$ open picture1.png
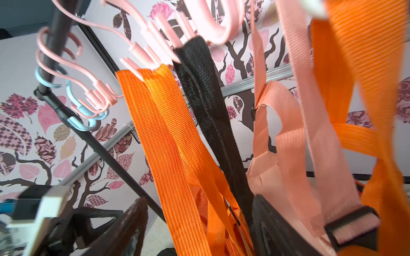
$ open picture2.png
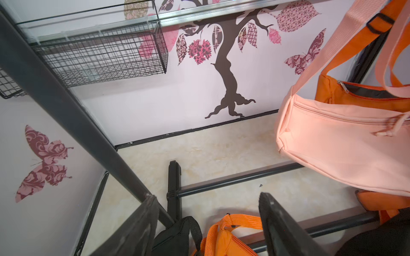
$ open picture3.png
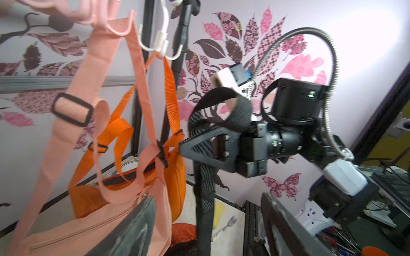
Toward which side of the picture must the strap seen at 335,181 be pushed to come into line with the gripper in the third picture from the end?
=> left
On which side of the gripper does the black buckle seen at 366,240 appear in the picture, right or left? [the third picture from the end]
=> right
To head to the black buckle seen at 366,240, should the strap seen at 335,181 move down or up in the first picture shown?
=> down
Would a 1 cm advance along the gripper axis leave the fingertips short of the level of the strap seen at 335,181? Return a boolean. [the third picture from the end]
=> true
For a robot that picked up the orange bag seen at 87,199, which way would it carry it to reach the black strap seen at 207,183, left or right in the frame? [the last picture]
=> right
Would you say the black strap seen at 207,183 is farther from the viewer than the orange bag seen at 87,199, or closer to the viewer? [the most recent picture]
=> closer
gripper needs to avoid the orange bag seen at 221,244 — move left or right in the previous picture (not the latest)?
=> left
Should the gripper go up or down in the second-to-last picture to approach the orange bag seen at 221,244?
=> down
